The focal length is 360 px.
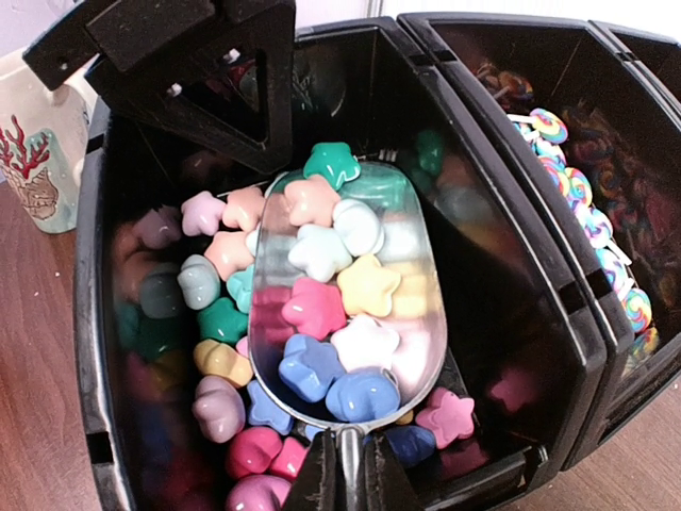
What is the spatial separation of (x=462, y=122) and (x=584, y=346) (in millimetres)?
72

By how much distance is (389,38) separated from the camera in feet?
0.406

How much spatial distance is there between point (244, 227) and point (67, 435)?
0.154m

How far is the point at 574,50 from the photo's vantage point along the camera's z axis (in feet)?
0.528

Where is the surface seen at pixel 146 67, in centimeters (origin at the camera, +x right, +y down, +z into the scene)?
(-5.2, -4.8, 7.6)

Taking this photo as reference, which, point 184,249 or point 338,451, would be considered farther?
point 184,249

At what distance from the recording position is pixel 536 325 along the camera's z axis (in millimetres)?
85

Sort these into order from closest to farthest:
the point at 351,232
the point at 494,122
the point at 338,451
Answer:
the point at 338,451
the point at 494,122
the point at 351,232

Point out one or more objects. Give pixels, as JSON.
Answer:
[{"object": "clear scoop", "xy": [396, 192]}]

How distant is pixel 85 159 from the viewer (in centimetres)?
8.6

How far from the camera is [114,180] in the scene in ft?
0.292

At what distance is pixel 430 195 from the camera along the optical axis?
12.8cm

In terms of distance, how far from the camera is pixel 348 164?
141 mm

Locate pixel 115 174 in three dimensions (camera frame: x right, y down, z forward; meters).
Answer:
(-0.069, -0.023, 0.091)

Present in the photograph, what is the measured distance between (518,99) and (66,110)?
28.5 cm

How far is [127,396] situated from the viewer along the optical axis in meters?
0.068

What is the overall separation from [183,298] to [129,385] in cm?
6.2

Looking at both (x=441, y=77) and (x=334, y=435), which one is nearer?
(x=334, y=435)
